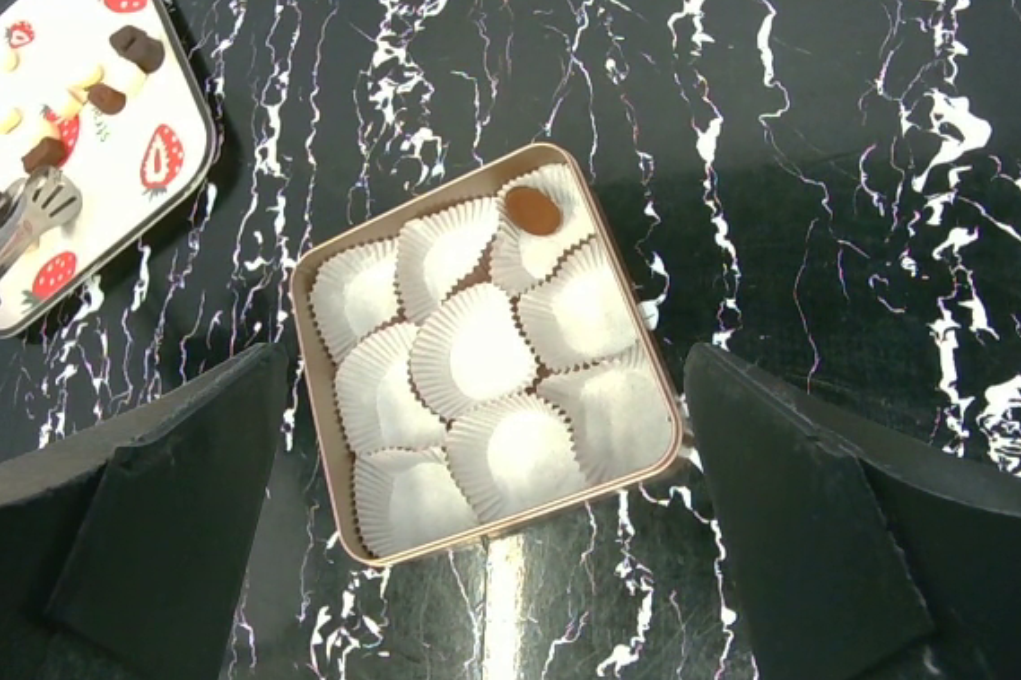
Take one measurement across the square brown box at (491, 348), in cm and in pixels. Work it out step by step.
Physical span ≈ 19.0 cm
Edge pixels: (313, 415), (634, 295)
Apparent span = √((634 - 313)² + (415 - 295)²) = 343 px
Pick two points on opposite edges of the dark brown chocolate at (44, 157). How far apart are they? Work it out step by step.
Physical span ≈ 3.7 cm
Edge pixels: (29, 172), (60, 142)
Apparent span = √((60 - 29)² + (172 - 142)²) = 43 px
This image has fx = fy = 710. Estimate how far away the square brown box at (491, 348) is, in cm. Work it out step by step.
Distance from the camera = focal length · physical span / apparent span = 710 · 19.0 / 343 = 39.3 cm
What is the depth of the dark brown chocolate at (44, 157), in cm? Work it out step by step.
Distance from the camera = focal length · physical span / apparent span = 710 · 3.7 / 43 = 61.1 cm
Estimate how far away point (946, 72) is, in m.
0.372
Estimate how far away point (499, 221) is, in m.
0.413
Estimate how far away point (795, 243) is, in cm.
37.6
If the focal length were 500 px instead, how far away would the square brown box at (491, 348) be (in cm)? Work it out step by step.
Distance from the camera = focal length · physical span / apparent span = 500 · 19.0 / 343 = 27.7 cm
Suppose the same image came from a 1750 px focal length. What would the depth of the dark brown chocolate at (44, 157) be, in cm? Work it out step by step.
Distance from the camera = focal length · physical span / apparent span = 1750 · 3.7 / 43 = 150.6 cm
